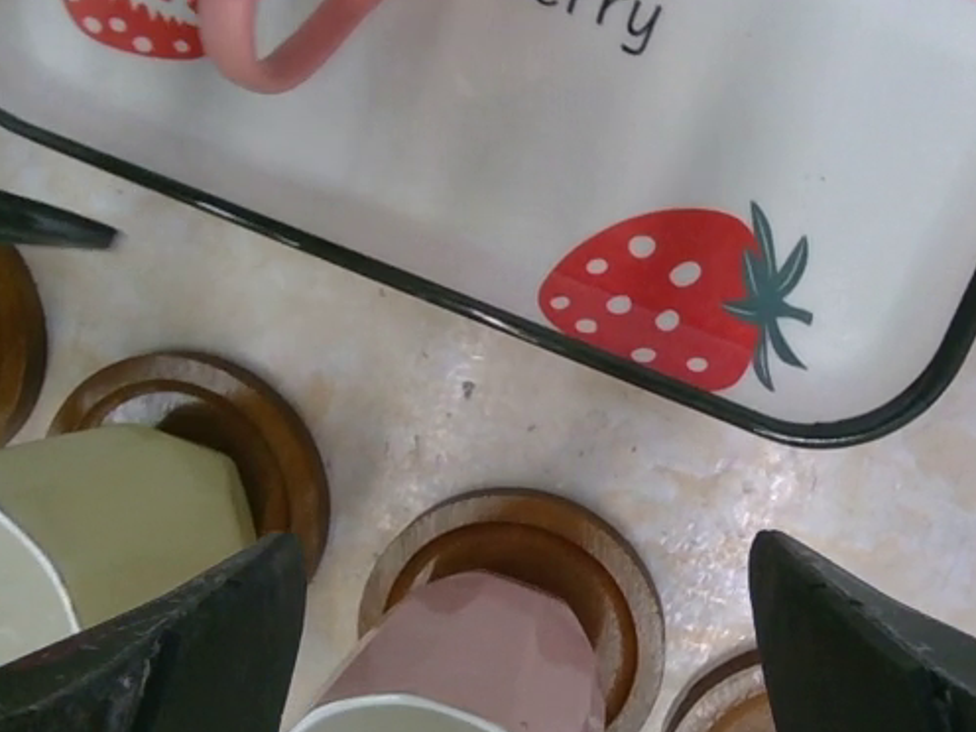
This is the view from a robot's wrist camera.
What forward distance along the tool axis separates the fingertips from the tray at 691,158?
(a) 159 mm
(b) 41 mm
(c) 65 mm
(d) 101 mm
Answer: (a) 159 mm
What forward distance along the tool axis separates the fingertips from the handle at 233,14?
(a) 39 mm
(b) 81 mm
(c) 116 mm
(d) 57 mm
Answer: (c) 116 mm
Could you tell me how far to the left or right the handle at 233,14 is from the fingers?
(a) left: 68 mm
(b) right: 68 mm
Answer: (a) left: 68 mm
